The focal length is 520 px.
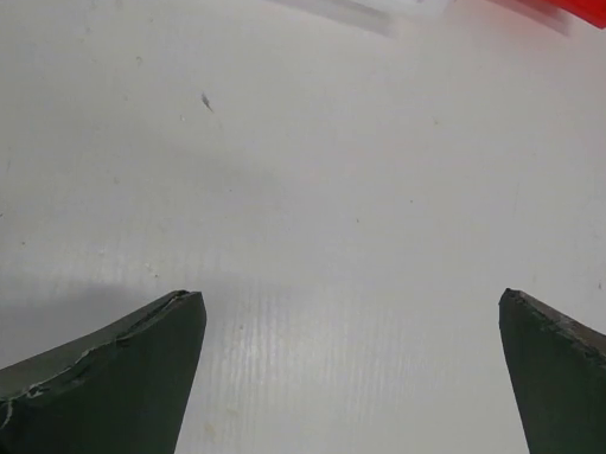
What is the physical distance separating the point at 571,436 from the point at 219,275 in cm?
15.0

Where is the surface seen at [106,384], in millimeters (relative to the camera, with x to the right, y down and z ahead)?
(-35, 29, 96)

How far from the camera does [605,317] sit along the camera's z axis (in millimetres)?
346

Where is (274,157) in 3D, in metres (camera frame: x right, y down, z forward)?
(-0.012, -0.031, 0.235)

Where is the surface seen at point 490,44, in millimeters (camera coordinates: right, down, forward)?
(118, -115, 317)

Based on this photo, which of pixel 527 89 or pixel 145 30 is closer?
pixel 145 30

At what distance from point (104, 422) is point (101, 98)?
14.1cm

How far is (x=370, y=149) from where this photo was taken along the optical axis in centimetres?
26.1

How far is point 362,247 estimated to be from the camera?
25.2cm

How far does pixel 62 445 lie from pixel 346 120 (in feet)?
0.67

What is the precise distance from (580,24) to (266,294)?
1.066 feet

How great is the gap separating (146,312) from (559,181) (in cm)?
30.4

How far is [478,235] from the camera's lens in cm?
29.2

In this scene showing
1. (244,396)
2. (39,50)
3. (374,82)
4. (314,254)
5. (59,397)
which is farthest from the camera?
(374,82)

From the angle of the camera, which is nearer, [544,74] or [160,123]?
[160,123]

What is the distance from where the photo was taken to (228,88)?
0.747 ft

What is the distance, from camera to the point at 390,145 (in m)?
0.27

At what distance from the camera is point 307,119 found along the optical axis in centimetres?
24.5

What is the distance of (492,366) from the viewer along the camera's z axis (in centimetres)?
28.6

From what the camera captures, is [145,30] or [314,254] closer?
[145,30]

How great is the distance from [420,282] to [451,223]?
0.04 metres

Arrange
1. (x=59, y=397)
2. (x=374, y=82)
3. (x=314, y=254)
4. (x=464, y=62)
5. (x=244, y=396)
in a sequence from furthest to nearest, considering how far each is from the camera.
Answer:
(x=464, y=62), (x=374, y=82), (x=314, y=254), (x=244, y=396), (x=59, y=397)

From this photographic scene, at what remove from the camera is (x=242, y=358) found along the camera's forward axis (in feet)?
0.71
